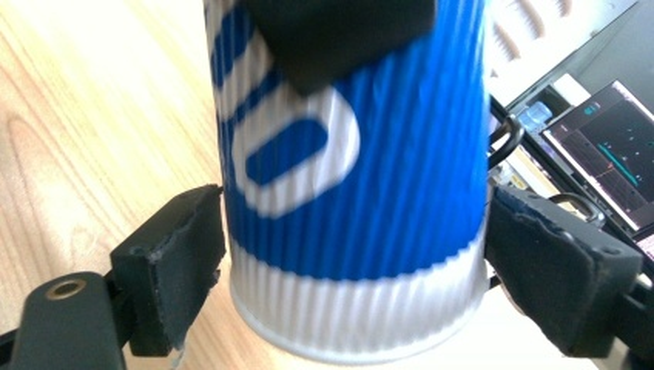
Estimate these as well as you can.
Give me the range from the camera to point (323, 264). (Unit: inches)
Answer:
Roughly 2.4 inches.
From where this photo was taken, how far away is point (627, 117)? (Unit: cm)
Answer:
About 145.0 centimetres.
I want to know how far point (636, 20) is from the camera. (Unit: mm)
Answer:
I'd estimate 3800 millimetres.
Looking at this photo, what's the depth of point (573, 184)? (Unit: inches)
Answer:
About 39.0 inches.
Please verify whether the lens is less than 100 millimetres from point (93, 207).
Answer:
No.
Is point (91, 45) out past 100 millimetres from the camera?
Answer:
Yes.
